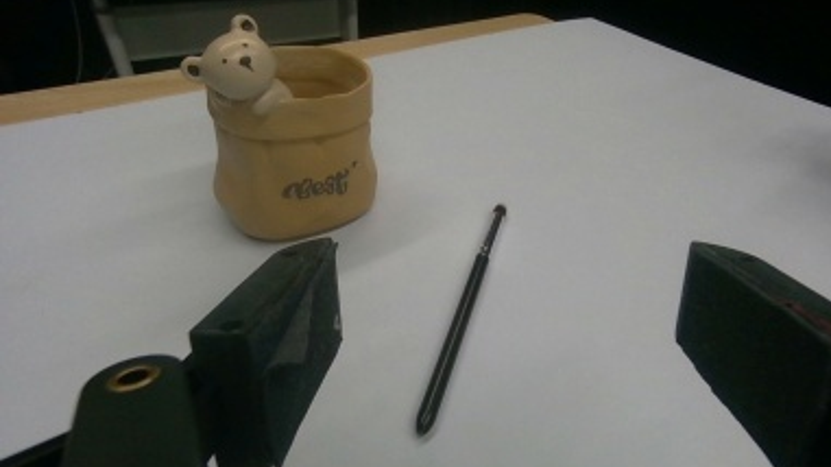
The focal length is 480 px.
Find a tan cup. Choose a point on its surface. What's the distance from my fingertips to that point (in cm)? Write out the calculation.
Where the fingertips would meet: at (503, 278), depth ≈ 11.4 cm
Tan cup: at (297, 166), depth ≈ 22.3 cm
Ahead = object depth − fingertip depth = 22.3 − 11.4 = 10.9 cm
Right of the fingertips ≈ -8.7 cm
Down from the fingertips ≈ -4.5 cm
Distance = √(ahead² + right² + down²) = √(10.9² + (-8.7)² + (-4.5)²) = 14.7 cm
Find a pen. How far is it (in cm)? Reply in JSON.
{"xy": [432, 402], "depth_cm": 18.6}
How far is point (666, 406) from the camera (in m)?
0.201
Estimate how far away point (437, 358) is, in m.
0.206
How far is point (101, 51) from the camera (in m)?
1.538
